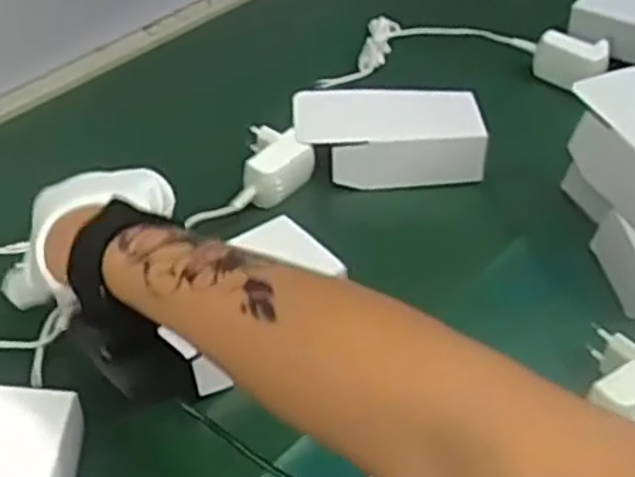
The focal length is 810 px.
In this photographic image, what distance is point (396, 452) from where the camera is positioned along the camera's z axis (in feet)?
0.951

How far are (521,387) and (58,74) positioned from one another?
58.9 centimetres

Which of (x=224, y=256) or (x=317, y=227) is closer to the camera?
(x=224, y=256)

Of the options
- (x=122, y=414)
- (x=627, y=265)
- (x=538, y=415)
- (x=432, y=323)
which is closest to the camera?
(x=538, y=415)

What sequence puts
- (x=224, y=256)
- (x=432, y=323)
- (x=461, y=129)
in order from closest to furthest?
(x=432, y=323) → (x=224, y=256) → (x=461, y=129)

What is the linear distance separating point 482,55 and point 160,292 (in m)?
0.507

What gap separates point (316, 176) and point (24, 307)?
0.243 meters

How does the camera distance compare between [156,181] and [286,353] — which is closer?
[286,353]

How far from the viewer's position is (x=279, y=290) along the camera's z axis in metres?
0.324

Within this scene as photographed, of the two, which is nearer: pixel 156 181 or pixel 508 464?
pixel 508 464

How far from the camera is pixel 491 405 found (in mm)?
268

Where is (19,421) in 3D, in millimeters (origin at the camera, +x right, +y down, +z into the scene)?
(-160, 98, 427)

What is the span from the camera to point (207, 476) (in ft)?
1.442

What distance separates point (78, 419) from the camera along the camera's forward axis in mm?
445

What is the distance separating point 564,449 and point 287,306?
4.57 inches

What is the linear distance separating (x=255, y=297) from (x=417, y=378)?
7.6cm

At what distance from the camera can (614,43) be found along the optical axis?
2.431 ft

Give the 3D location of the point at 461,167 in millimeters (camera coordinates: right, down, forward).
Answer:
(111, -55, 628)

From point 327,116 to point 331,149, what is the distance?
0.102 ft

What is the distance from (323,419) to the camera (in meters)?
0.308

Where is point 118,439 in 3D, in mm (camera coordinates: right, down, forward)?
(-113, 114, 452)

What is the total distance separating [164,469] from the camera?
444mm

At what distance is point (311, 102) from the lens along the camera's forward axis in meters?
0.636
